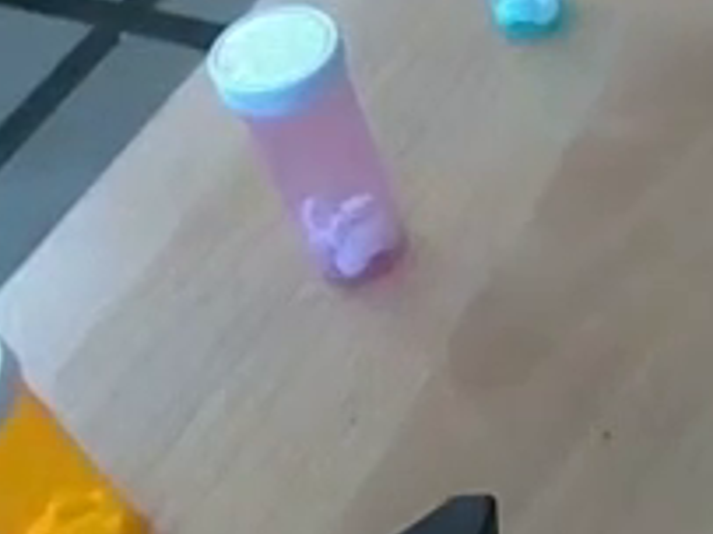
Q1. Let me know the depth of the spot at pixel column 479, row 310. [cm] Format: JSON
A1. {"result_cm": 25.8}

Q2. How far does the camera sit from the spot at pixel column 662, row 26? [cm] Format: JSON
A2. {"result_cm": 30.4}

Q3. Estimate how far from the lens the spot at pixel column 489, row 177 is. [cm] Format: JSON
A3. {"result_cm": 28.5}

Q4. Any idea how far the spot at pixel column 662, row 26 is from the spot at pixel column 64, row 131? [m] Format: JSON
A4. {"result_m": 1.809}

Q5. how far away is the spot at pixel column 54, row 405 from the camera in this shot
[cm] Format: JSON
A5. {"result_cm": 27.6}

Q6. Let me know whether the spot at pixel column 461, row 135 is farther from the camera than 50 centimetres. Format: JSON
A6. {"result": false}

